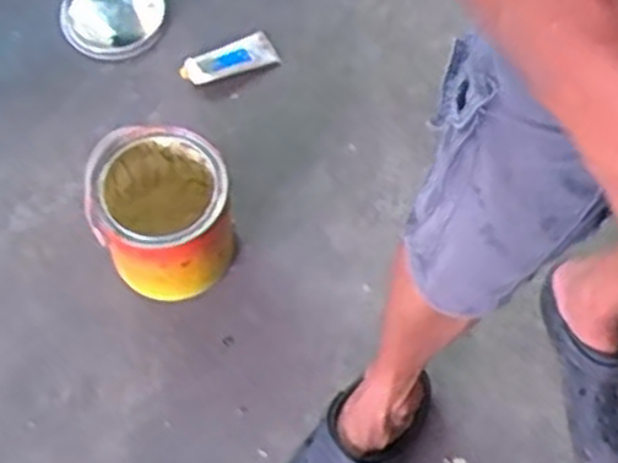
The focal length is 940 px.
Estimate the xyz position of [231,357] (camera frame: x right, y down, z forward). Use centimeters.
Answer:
(-9.5, 15.3, 114.0)

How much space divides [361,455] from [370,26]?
2.242 feet

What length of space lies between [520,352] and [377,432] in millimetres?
243

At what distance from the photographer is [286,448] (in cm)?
109.6

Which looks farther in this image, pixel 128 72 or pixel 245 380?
pixel 128 72

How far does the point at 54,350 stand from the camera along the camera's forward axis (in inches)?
44.51

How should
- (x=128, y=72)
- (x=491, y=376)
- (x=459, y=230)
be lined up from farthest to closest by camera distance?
(x=128, y=72) > (x=491, y=376) > (x=459, y=230)

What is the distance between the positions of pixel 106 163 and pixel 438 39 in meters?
0.521

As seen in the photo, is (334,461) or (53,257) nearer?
(334,461)

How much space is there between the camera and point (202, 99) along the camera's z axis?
1.312m

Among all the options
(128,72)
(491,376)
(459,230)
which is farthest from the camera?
(128,72)

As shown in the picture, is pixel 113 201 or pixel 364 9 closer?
pixel 113 201

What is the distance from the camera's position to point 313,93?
135.3 centimetres

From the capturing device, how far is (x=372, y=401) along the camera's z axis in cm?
101.0

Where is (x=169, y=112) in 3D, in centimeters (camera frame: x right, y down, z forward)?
(-19.0, -16.3, 129.1)

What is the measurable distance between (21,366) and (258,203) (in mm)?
369

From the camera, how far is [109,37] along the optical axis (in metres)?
1.462

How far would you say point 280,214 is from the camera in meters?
1.252

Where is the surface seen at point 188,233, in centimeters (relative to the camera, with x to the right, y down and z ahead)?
(-13.6, 0.2, 106.2)

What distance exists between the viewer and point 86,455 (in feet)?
3.587

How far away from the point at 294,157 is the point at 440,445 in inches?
17.12

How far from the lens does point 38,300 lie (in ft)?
3.787

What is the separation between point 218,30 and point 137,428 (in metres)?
0.588
